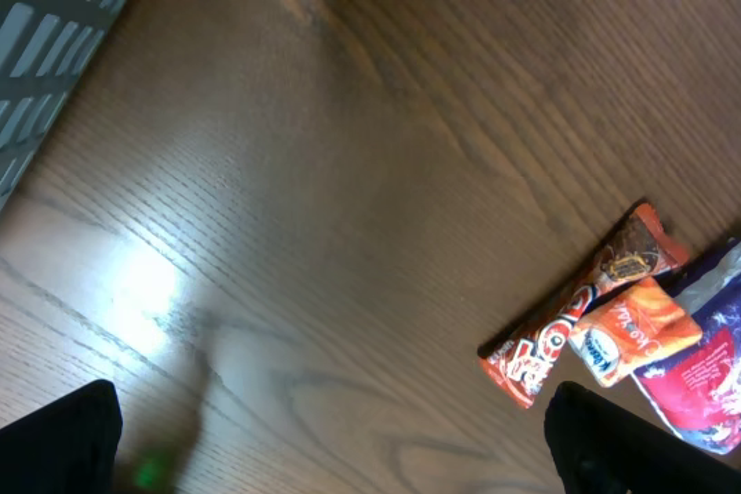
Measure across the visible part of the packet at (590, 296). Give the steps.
Actual size ≈ 16.8 cm
Opposite edges: (496, 384), (661, 231)
Size in the image = √((661 − 496)² + (384 − 231)²) = 225 px
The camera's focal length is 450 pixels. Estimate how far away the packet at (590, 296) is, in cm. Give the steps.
Depth = focal length × actual size ÷ size in the image = 450 × 16.8 ÷ 225 = 33.6 cm
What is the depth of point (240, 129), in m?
0.291
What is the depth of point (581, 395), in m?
0.083
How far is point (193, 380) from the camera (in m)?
0.341
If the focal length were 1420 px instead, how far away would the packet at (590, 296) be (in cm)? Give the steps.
Depth = focal length × actual size ÷ size in the image = 1420 × 16.8 ÷ 225 = 106.0 cm
